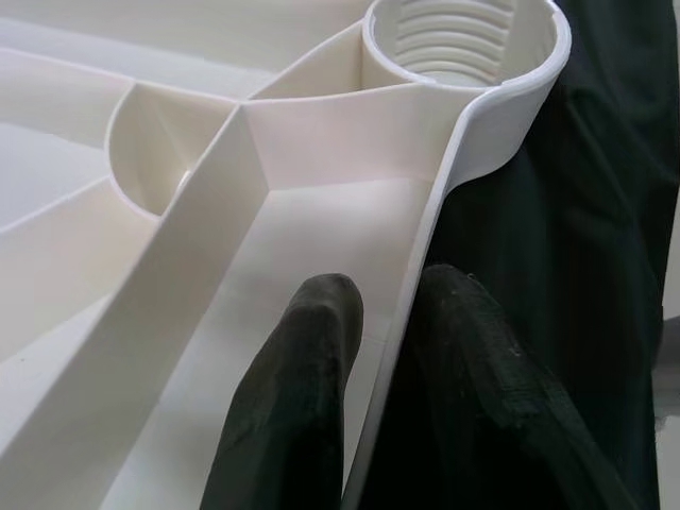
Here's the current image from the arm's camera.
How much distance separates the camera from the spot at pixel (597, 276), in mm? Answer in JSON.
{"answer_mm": 133}
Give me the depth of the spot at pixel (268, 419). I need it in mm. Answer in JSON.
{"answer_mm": 57}
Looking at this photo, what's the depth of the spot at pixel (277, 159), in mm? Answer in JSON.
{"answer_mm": 147}
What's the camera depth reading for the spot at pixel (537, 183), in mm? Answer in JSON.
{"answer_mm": 149}
